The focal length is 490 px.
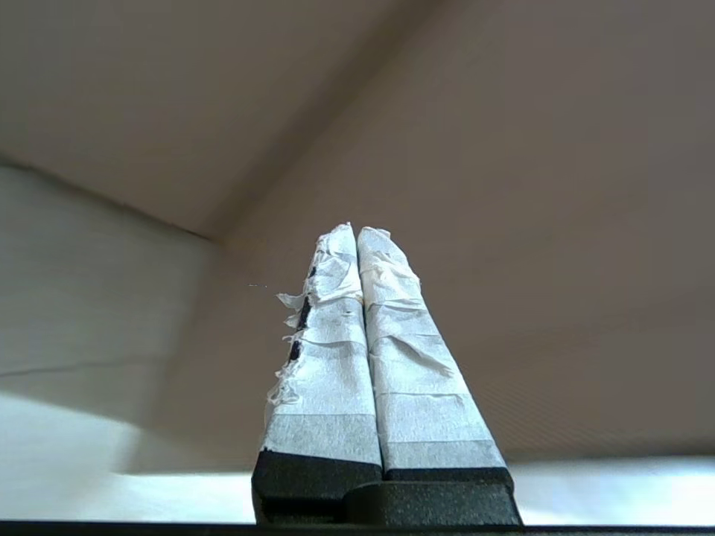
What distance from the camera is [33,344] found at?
2.168ft

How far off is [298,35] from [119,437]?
61.1 cm

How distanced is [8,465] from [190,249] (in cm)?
43.4

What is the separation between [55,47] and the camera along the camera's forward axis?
1.657ft

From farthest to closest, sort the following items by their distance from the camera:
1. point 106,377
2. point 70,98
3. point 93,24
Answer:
point 106,377
point 70,98
point 93,24

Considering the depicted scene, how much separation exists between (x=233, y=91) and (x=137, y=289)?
0.41 meters

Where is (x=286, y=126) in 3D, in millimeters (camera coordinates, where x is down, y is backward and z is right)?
(-173, -587, -87)

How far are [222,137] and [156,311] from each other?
34.5cm

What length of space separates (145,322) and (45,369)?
0.539 ft

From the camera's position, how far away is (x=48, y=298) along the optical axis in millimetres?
694

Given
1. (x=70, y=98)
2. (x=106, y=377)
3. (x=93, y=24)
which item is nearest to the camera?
(x=93, y=24)

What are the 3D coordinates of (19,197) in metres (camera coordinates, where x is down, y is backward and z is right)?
(-0.112, -0.716, -0.533)

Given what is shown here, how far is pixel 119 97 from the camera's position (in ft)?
1.85

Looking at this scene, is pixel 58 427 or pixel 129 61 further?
pixel 58 427

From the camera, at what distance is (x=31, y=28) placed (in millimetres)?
486

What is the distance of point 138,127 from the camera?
608 mm

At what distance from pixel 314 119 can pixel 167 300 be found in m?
0.44

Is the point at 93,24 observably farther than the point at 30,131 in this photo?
No

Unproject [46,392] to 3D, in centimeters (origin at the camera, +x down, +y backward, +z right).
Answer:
(17.9, -65.1, -44.6)

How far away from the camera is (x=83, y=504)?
63.4 centimetres

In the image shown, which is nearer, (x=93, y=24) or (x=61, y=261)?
(x=93, y=24)

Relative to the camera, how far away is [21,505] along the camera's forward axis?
1.933ft

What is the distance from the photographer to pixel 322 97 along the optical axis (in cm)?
54.1
